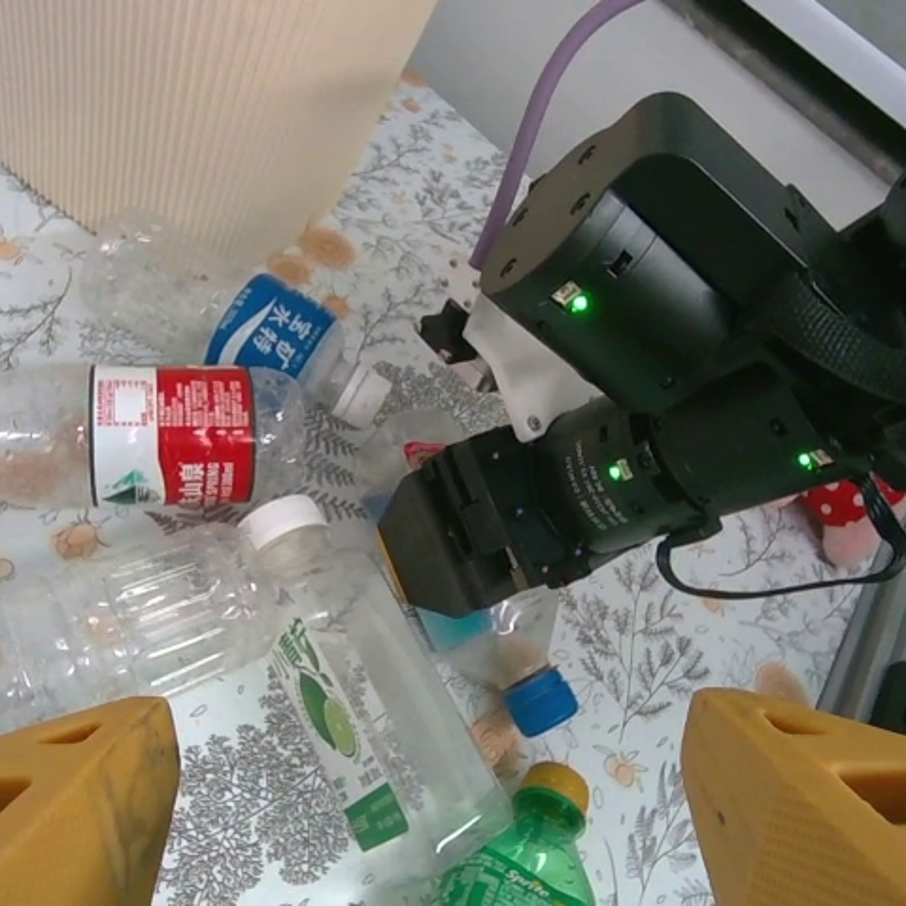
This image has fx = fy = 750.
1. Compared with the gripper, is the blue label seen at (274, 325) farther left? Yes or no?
Yes.
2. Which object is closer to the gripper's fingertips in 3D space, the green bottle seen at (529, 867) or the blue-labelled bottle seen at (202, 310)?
The green bottle.
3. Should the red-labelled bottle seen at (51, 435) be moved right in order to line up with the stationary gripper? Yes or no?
Yes.
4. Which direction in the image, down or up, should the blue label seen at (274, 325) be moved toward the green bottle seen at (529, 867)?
Down.
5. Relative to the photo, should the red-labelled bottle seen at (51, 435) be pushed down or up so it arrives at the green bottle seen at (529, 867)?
Down.
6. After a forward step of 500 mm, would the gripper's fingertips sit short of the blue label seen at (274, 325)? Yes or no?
No.
